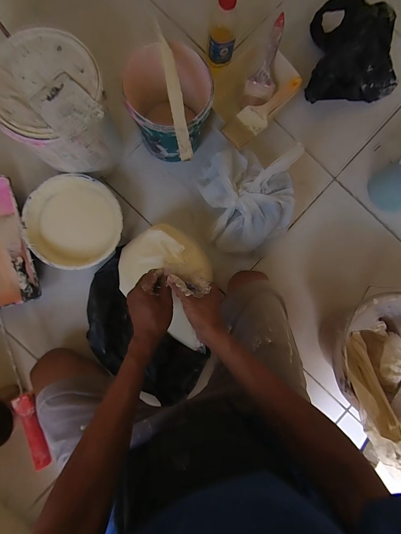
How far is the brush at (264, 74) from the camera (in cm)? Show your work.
Edge pixels: (284, 17), (241, 107)
Actual size across the line of sight ~ 22.1 cm
Apparent size = sqrt((284 - 241)**2 + (107 - 17)**2) = 100 px
Focal length ~ 260 px
Depth = focal length * actual size / apparent size = 260 * 22.1 / 100 = 57.5 cm
